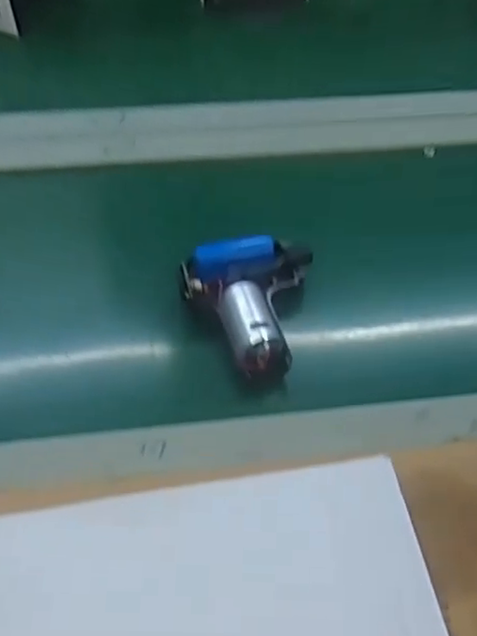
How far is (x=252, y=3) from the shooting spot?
33.82 inches

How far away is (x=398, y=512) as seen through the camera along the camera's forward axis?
1.354 feet

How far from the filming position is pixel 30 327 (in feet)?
3.499

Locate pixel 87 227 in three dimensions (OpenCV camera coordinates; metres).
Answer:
(-0.243, -0.134, 1.043)

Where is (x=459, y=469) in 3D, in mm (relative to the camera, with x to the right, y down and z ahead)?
(163, 114, 442)

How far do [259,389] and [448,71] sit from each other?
0.638m

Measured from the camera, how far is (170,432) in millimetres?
451

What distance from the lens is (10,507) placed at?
41.4 cm

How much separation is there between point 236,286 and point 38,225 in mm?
616

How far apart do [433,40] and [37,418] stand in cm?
79.8

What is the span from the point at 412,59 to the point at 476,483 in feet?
2.277

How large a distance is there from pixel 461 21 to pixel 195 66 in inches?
14.31

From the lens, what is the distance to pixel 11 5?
2.485 feet

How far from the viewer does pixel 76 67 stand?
0.895m

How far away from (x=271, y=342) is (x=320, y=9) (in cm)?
63.0

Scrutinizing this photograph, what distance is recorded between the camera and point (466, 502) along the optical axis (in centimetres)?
42.2

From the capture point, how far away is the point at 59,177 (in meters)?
1.013

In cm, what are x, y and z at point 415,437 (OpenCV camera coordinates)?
(13.4, 9.3, 46.0)
